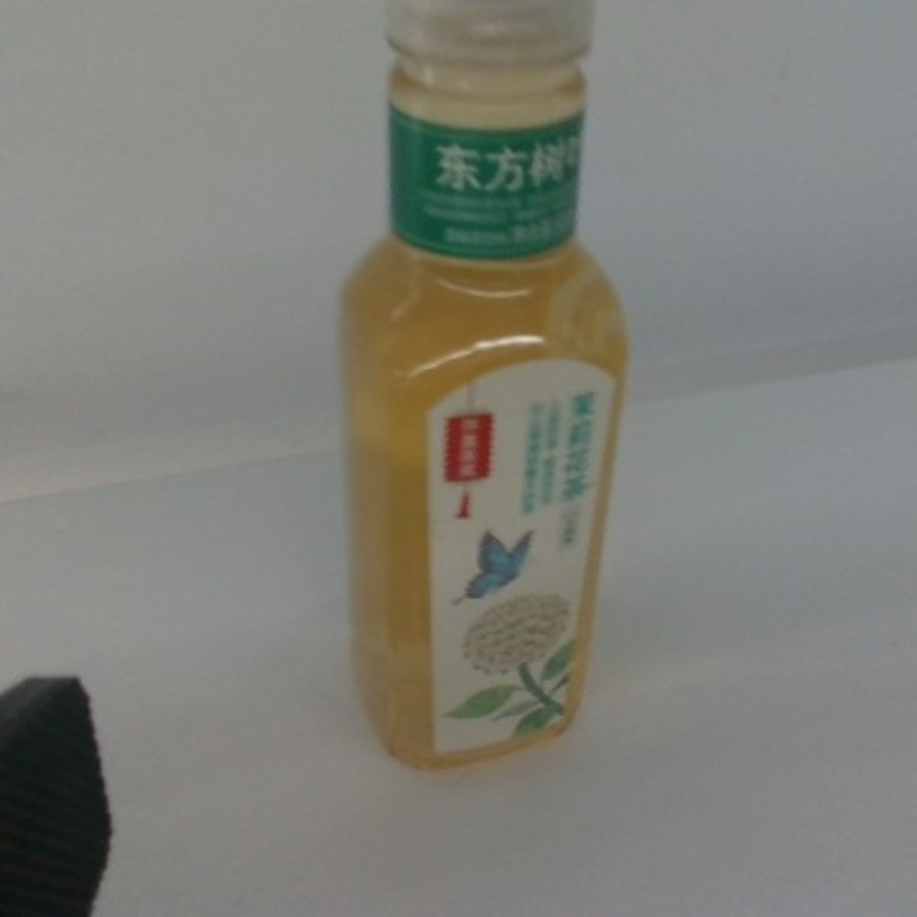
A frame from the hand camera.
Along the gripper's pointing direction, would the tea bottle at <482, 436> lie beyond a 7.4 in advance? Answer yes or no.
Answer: No
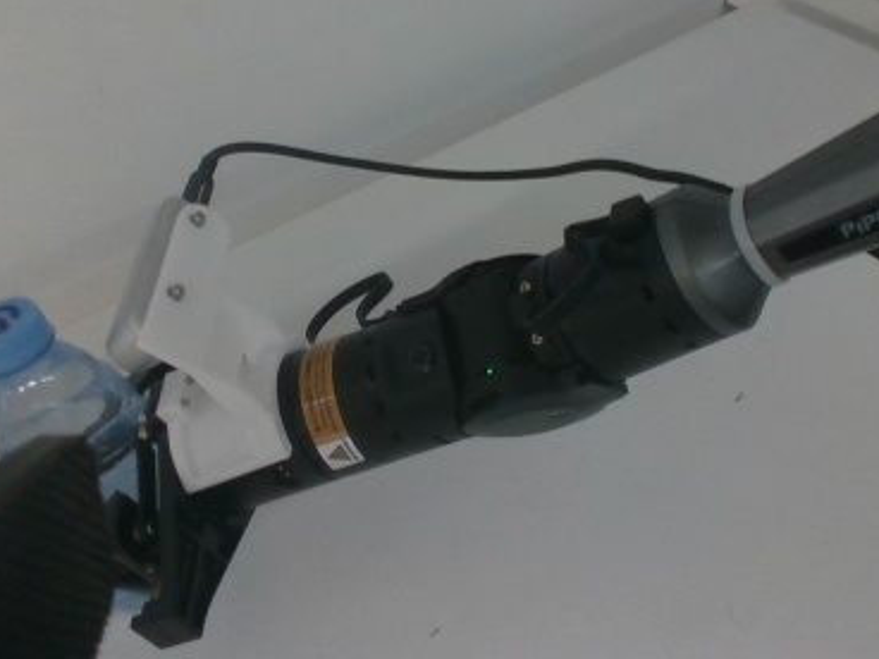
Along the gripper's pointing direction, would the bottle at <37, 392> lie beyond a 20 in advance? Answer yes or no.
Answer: No
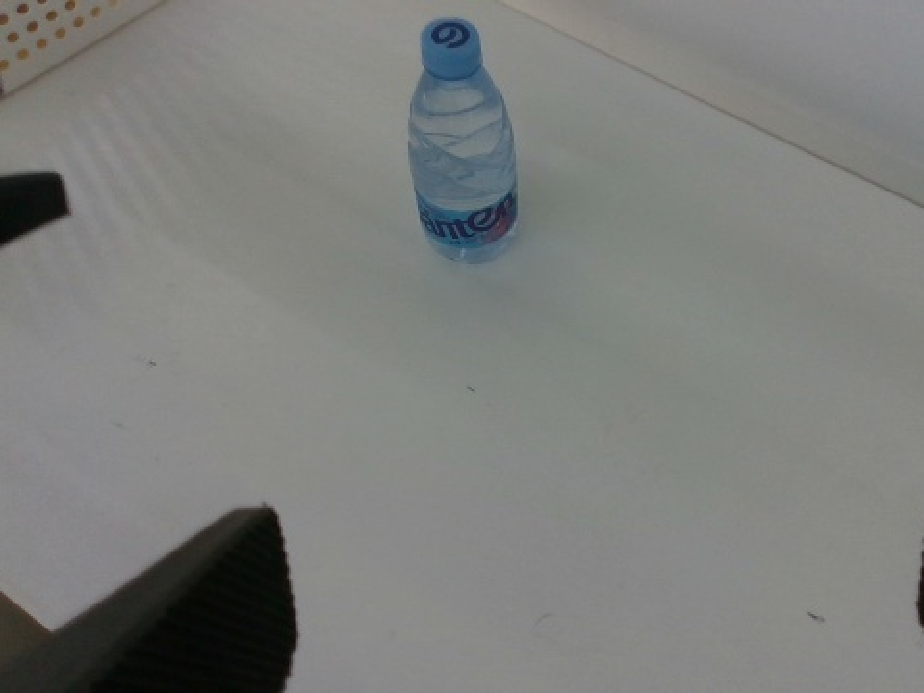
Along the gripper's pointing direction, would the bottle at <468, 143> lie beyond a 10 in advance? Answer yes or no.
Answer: Yes
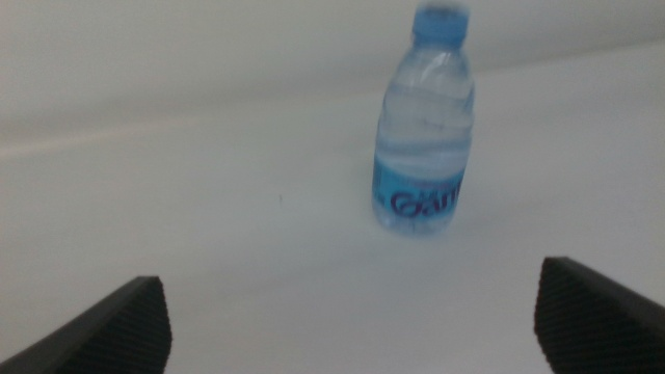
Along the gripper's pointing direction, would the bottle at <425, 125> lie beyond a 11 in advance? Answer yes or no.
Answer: No
